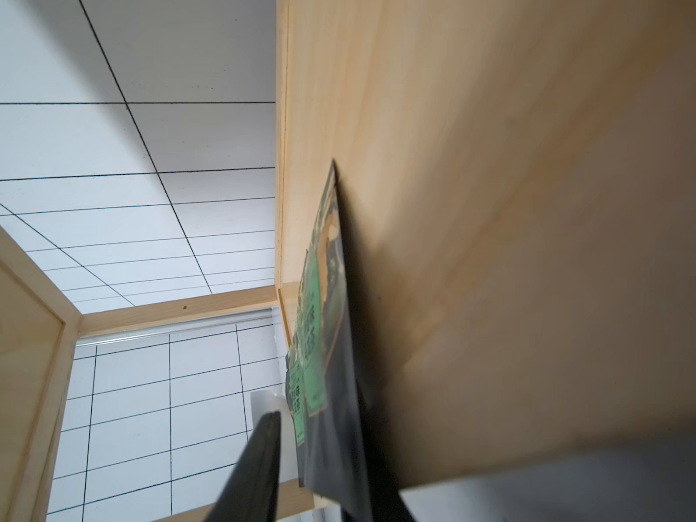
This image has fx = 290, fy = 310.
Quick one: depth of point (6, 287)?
Approx. 16.6cm.
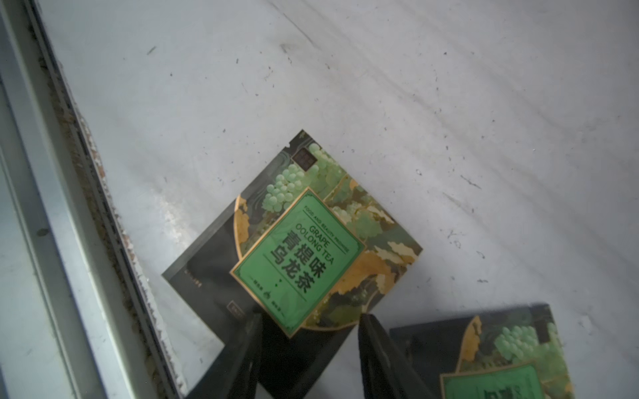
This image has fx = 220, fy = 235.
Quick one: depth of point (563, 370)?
Approx. 10.7cm.
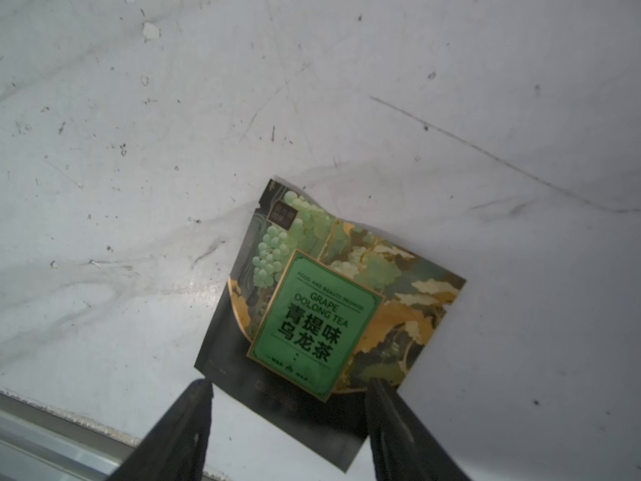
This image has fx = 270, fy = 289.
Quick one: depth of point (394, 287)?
Approx. 9.8cm.
